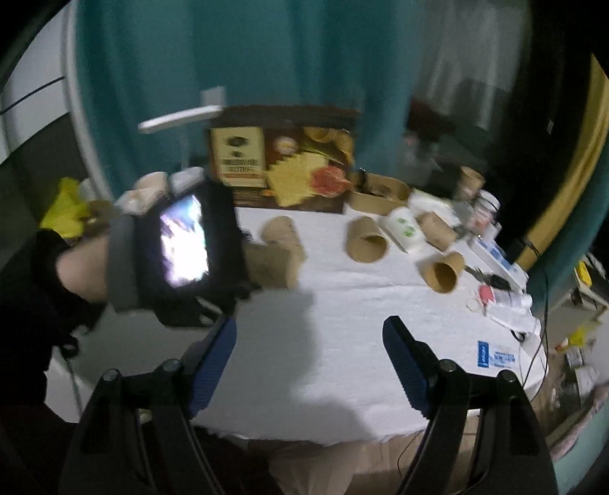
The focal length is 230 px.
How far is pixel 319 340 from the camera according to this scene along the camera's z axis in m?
0.35

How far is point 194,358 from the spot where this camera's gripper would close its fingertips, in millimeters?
70

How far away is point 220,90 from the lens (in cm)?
45.3

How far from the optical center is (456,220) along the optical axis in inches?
20.87

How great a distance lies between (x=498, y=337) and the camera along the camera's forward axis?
1.068 ft

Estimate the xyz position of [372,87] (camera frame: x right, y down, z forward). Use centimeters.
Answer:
(14.9, -38.6, 41.9)

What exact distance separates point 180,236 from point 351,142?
41.6 cm

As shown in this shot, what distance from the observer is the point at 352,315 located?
1.251 ft

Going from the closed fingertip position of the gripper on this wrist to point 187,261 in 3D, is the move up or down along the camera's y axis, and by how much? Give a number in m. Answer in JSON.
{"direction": "up", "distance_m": 0.032}

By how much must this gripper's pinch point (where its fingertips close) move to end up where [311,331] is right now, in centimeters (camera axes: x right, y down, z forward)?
(0.4, 8.5, 23.1)

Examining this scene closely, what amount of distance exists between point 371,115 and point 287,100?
21.0 cm

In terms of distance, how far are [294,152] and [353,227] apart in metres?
0.21

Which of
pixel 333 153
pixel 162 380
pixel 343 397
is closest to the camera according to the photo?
pixel 162 380

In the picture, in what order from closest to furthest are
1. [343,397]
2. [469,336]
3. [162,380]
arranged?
1. [162,380]
2. [343,397]
3. [469,336]

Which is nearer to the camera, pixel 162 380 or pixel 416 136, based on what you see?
pixel 162 380

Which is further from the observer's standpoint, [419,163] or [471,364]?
[419,163]

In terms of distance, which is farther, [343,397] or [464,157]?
[464,157]

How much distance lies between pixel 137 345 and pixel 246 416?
0.22 metres

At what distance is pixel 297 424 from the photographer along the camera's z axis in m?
0.25

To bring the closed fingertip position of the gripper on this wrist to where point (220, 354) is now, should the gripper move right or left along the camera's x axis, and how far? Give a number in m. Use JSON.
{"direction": "left", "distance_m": 0.039}

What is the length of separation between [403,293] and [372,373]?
171 mm

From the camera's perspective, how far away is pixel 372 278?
0.44 meters

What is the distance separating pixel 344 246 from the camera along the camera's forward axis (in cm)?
50.0

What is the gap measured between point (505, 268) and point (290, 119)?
1.994 ft

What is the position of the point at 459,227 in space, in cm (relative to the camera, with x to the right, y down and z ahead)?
(39.8, -7.2, 51.9)

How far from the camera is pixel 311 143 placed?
45.4 cm

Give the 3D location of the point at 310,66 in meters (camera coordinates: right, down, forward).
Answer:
(0.006, -0.461, 0.431)
